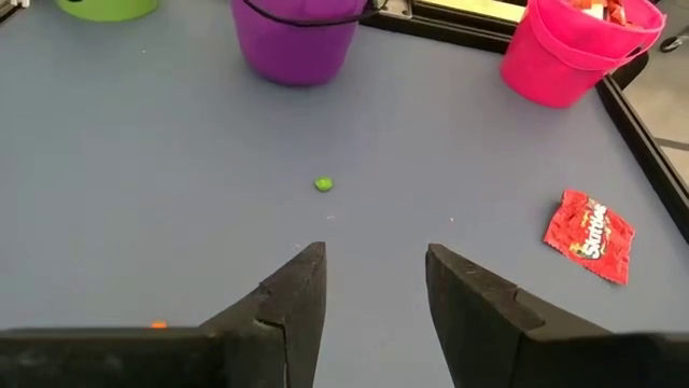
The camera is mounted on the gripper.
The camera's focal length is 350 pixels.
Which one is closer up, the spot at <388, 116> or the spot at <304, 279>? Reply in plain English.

Out of the spot at <388, 116> and the spot at <304, 279>, closest to the camera is the spot at <304, 279>.

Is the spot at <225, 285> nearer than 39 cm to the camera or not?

Yes

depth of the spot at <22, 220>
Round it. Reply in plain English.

The estimated depth of the spot at <22, 220> from the camera is 24 cm.

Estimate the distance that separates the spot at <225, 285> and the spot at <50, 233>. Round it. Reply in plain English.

Measured point to point, the spot at <225, 285> and the spot at <50, 233> are 13 cm apart.

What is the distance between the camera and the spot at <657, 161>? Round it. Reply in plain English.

The image puts the spot at <657, 161> at a depth of 40 cm.

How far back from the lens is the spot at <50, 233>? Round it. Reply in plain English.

The distance from the camera to the spot at <50, 233> comes out to 24 cm.

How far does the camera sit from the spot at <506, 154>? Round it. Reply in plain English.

From where the picture was taken, the spot at <506, 154> is about 38 cm away.

